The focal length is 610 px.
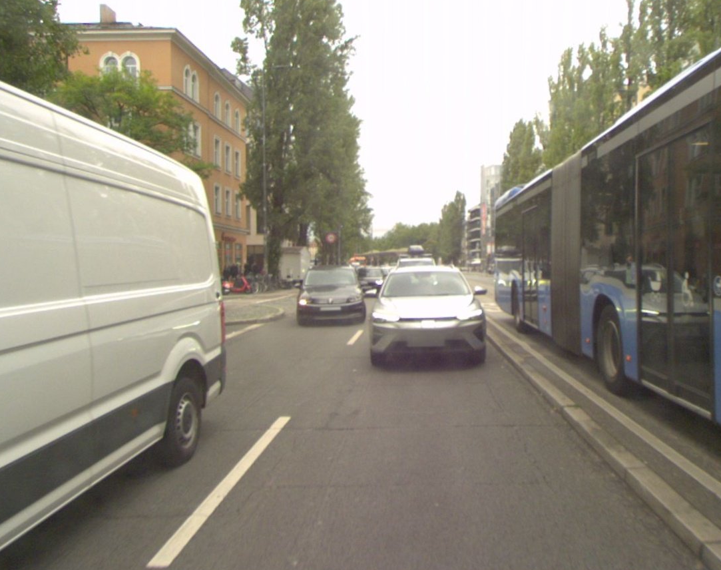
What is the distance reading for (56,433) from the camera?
332 cm

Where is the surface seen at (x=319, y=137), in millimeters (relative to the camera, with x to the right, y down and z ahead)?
(-2508, -9852, 40694)

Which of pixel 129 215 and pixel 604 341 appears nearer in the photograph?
pixel 129 215

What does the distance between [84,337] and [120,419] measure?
684 mm

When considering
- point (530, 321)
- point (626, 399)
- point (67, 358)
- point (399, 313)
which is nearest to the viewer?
point (67, 358)

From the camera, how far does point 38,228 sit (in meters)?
3.35

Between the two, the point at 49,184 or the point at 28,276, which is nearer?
the point at 28,276

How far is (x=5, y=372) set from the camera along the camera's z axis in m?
2.95

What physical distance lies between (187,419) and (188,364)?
442mm

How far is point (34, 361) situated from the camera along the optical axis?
10.4 feet

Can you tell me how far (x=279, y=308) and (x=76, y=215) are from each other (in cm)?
1951

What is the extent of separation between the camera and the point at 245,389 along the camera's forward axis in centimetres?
865

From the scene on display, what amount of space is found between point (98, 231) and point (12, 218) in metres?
0.81

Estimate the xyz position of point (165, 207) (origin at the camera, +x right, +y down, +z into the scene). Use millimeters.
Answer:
(-1554, -633, 5069)

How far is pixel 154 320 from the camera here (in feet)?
14.9

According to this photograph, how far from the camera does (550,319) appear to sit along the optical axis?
8945 millimetres

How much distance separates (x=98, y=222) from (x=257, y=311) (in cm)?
1773

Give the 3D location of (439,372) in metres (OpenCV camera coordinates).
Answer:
(1.22, 1.32, 9.09)

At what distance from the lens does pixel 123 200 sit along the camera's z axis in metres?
4.34

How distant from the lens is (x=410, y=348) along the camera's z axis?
28.7 ft

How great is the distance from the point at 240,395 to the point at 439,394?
8.80 ft

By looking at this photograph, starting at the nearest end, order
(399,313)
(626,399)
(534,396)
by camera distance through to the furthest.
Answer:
(626,399) < (534,396) < (399,313)
